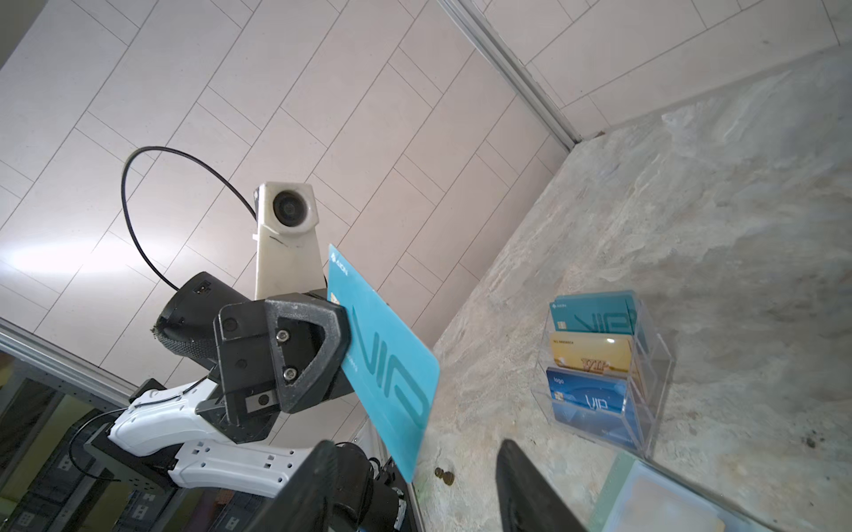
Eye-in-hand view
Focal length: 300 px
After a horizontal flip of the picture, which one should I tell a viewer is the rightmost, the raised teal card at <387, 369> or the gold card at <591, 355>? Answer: the raised teal card
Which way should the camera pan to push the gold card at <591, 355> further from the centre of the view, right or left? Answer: left
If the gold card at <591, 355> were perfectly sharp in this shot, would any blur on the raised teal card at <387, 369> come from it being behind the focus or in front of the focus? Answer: in front of the focus
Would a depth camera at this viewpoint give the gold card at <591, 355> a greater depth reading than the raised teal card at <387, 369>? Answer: yes
